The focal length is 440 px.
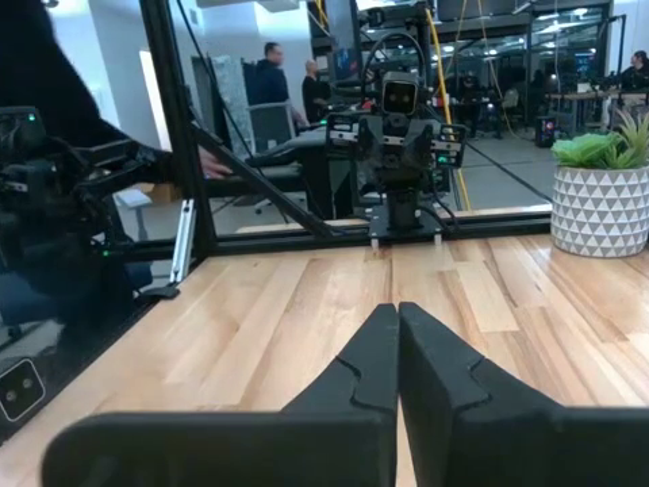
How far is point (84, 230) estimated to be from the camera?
857 mm

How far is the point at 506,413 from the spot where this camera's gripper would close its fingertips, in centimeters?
5.3

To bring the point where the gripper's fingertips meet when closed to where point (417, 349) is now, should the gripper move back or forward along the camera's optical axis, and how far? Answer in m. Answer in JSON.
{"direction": "back", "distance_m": 0.029}

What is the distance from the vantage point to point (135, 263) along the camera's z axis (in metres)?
0.88

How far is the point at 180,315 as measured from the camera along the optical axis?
1.942 ft

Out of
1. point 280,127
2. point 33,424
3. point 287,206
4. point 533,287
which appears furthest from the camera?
point 280,127

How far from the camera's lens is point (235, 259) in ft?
2.60

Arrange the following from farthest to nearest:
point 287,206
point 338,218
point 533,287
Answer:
1. point 338,218
2. point 287,206
3. point 533,287

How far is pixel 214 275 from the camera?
28.46 inches

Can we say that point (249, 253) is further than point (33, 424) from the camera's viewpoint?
Yes

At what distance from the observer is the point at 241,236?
846 mm

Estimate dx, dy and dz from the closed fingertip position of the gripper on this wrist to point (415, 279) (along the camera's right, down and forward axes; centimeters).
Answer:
(11.1, 3.1, 49.9)

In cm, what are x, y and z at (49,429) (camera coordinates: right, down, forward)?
(-24.2, 16.5, 40.1)

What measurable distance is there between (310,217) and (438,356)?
708 mm

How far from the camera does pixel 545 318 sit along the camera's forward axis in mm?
460

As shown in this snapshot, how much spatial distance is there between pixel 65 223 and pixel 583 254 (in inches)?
34.77

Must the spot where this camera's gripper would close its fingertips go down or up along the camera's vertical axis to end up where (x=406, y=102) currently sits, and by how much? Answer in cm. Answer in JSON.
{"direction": "up", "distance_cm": 20.6}

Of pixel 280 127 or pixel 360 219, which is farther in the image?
pixel 280 127

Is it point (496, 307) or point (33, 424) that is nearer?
point (33, 424)

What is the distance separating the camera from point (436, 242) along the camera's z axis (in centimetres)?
73.5

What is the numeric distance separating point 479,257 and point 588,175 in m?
0.19

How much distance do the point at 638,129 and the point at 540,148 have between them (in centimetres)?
588.9

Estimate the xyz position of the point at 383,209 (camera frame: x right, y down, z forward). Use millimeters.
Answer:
(115, -66, 840)

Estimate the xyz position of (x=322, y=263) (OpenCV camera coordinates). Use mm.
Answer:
(-2, 32, 714)

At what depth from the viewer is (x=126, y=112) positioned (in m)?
5.37

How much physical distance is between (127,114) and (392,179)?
545.1 centimetres

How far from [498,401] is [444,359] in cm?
1.5
